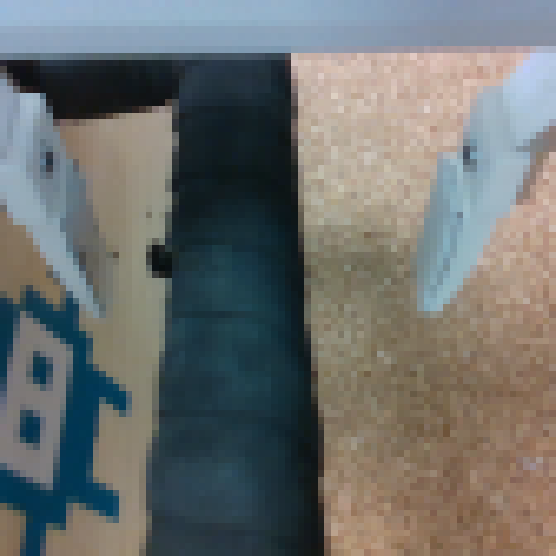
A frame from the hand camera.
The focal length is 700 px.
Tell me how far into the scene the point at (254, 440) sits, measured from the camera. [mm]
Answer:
Its depth is about 104 mm.
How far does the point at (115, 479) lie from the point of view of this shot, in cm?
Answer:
It's roughly 19.2 cm from the lens.
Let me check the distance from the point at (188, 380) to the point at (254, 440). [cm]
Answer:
1.5 cm or so.
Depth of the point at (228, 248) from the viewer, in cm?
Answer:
12.1 cm from the camera.
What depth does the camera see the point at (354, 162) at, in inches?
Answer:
Its depth is about 13.2 in.
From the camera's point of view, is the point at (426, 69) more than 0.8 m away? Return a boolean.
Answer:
False
